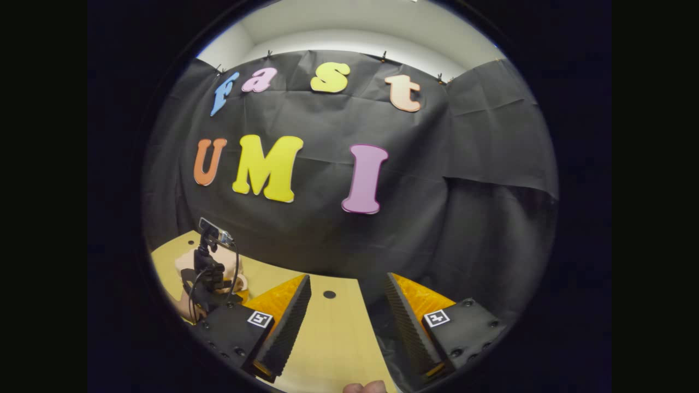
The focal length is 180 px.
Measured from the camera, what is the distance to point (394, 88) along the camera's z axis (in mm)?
706

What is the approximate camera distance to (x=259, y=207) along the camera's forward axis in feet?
2.499

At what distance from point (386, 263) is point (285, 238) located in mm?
514

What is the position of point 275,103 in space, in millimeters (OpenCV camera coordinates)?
(-350, -613, 677)

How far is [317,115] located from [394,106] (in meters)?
0.384

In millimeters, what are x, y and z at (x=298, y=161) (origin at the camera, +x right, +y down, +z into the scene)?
(-209, -253, 733)

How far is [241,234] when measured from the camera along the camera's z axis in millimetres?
797

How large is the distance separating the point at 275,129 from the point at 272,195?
35.6 cm

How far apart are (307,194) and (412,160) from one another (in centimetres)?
52.2

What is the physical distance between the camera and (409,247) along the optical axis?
2.770 feet

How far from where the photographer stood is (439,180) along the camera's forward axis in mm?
823

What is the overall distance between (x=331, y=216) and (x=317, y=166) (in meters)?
0.254

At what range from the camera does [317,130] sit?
0.711 metres

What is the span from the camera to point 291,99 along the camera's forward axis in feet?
2.231

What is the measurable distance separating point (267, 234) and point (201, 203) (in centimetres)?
45.4

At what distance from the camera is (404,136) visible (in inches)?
28.87

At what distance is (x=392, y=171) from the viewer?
76.9cm

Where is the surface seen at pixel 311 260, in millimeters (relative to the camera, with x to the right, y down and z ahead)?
(-170, 262, 834)
